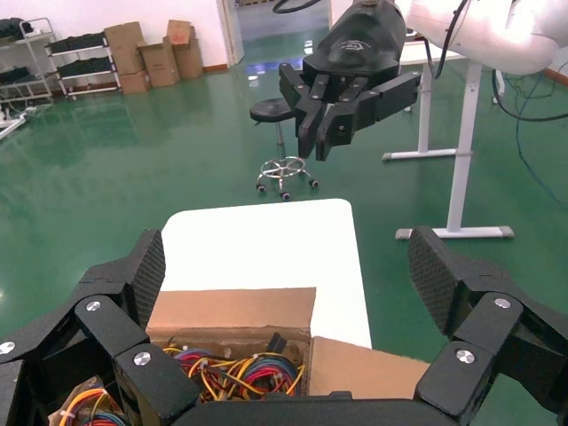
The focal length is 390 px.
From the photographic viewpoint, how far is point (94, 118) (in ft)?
15.178

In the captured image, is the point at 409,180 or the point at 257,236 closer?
the point at 257,236

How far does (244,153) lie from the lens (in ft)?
10.637

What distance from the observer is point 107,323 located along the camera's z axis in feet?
0.312

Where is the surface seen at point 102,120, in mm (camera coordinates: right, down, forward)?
(-2203, -1125, 4546)

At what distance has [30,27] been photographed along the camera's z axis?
5.330m

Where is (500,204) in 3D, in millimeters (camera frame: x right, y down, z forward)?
(1154, -45, 2126)

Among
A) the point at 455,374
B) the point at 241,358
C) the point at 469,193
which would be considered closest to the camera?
the point at 455,374

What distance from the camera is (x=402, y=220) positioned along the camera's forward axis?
210.8 cm

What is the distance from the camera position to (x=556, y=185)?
225.9 centimetres

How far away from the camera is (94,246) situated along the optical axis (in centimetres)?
237.9

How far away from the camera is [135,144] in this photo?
12.266ft

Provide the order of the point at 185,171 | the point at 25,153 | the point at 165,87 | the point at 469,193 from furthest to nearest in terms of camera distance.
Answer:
1. the point at 165,87
2. the point at 25,153
3. the point at 185,171
4. the point at 469,193

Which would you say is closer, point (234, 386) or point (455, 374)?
point (455, 374)

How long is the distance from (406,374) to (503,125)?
315.6cm

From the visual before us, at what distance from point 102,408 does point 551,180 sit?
260.6 centimetres

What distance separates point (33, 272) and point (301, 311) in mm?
2340

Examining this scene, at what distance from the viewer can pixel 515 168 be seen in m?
2.449

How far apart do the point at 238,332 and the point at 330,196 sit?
1.966 metres

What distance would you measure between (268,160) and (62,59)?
4565mm

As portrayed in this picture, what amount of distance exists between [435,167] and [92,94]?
5217 mm

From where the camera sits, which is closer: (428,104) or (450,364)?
(450,364)

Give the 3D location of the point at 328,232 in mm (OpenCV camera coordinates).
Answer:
(119, 54, 1057)
